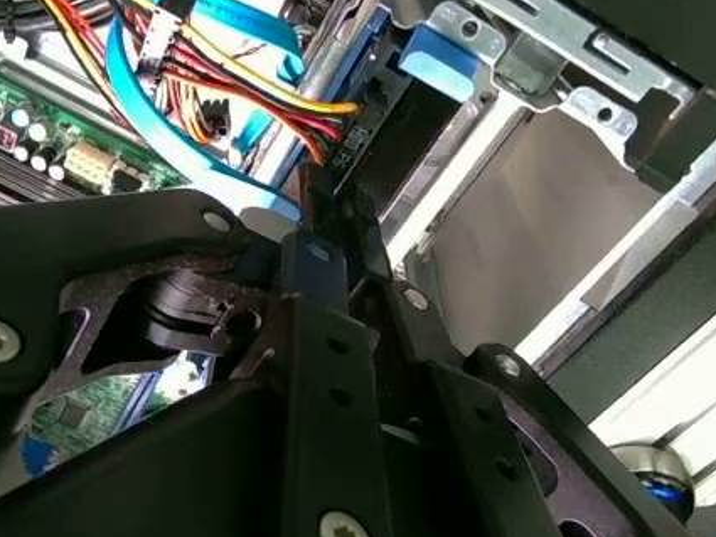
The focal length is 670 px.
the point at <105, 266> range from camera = 87 mm
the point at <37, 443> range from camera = 414 mm
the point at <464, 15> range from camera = 141 mm
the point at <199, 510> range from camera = 68 mm
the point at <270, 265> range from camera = 118 mm
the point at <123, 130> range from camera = 310 mm
